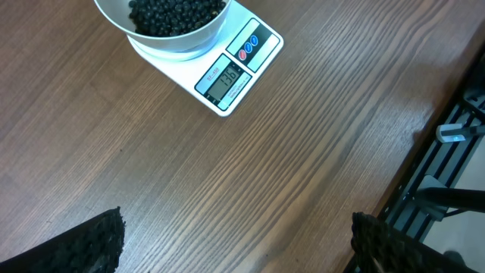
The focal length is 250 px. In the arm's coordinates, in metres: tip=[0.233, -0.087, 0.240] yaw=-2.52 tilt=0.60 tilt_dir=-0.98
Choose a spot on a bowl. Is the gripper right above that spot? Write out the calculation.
Bowl: pixel (202, 34)
Where the gripper would land: (238, 187)
Error right in the image ≈ -0.044 m
Error up in the image ≈ 0.178 m
Image right, in the arm's axes = (cos(yaw), sin(yaw)) = (cos(-2.52), sin(-2.52)) = (-0.813, -0.582)
Image up, in the arm's axes = (-sin(yaw), cos(yaw)) = (0.582, -0.813)
Move = error right × image right + error up × image up = -0.044 × (-0.813, -0.582) + 0.178 × (0.582, -0.813) = (0.139, -0.119) m
New position = tip + move = (0.233, -0.087) + (0.139, -0.119) = (0.372, -0.206) m
Distance to move = √(0.139² + (-0.119)²) = 0.183 m
Lined up (within 0.02 m)? 0.183 ≥ 0.02, so no
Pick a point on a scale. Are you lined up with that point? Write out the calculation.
Scale: pixel (217, 69)
Where the gripper would land: (238, 187)
Error right in the image ≈ -0.031 m
Error up in the image ≈ 0.163 m
Image right, in the arm's axes = (cos(yaw), sin(yaw)) = (cos(-2.52), sin(-2.52)) = (-0.813, -0.582)
Image up, in the arm's axes = (-sin(yaw), cos(yaw)) = (0.582, -0.813)
Move = error right × image right + error up × image up = -0.031 × (-0.813, -0.582) + 0.163 × (0.582, -0.813) = (0.120, -0.114) m
New position = tip + move = (0.233, -0.087) + (0.120, -0.114) = (0.353, -0.201) m
Distance to move = √(0.120² + (-0.114)²) = 0.166 m
Lined up (within 0.02 m)? 0.166 ≥ 0.02, so no
